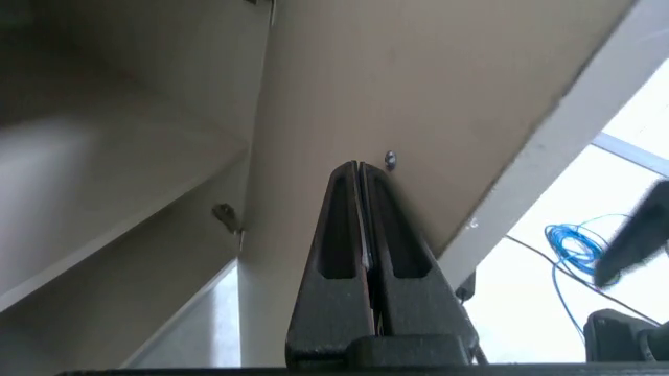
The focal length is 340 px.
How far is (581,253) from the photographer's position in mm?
1102

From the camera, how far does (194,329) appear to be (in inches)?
25.79

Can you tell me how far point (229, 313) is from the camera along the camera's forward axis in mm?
699

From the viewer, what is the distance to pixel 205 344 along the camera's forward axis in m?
0.64

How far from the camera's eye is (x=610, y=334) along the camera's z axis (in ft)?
1.25

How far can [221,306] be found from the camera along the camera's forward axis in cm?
70.4

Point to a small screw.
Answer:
(390, 160)
